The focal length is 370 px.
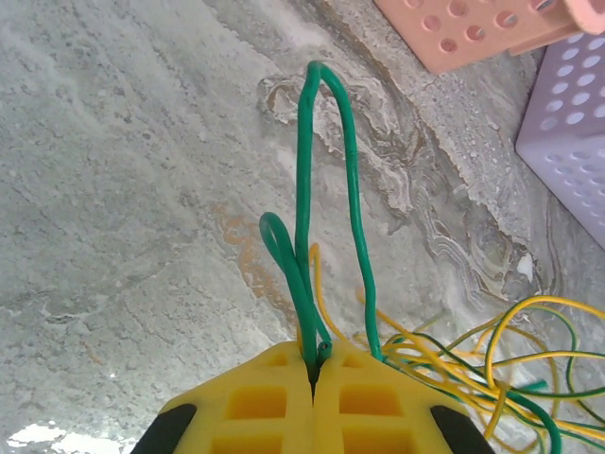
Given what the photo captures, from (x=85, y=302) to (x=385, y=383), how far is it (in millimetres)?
108

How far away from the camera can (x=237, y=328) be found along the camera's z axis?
156mm

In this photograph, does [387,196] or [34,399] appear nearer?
[34,399]

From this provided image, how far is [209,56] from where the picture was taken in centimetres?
14.9

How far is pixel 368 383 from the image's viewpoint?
0.234 feet

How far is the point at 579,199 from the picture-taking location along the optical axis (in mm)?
266

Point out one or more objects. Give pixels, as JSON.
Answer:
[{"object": "green cable", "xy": [303, 161]}]

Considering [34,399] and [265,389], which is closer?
[265,389]

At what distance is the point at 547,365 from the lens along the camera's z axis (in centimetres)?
28.2

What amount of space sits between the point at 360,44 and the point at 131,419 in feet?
0.64

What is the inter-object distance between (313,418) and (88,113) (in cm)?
12.5

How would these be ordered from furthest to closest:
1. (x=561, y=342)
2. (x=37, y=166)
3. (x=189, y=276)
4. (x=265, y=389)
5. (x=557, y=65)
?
(x=561, y=342) → (x=557, y=65) → (x=189, y=276) → (x=37, y=166) → (x=265, y=389)

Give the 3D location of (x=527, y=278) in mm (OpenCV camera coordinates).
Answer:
(159, 37, 267)

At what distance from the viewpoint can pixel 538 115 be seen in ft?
0.81

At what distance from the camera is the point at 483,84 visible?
0.785 feet

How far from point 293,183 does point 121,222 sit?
0.239ft

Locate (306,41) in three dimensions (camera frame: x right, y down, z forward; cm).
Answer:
(0.0, -8.7, 17.2)

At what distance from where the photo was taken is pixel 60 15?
12.4cm
